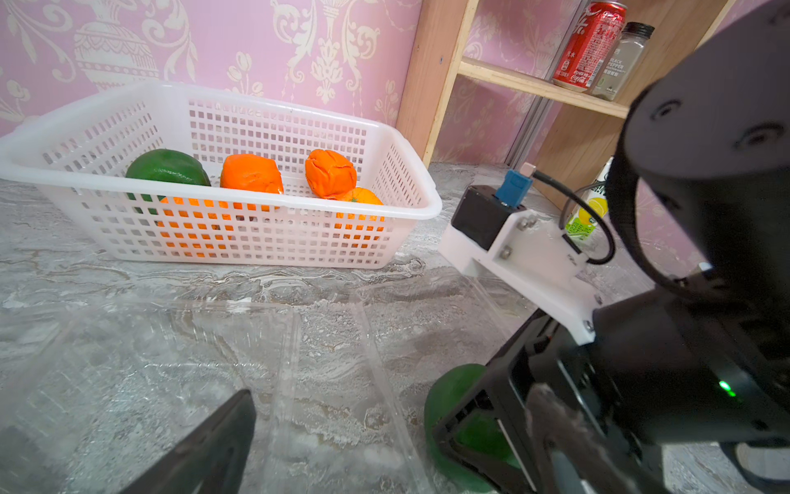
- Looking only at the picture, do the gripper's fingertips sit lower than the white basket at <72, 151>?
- yes
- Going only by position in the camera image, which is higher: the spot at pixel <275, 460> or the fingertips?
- the fingertips
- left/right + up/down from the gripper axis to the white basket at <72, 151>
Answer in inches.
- 10.8 inches to the left, 1.8 inches up
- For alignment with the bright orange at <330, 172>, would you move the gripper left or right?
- left
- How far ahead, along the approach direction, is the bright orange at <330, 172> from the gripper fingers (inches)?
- around 12.8 inches
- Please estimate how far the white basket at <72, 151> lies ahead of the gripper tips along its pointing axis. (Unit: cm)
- around 18.2 centimetres
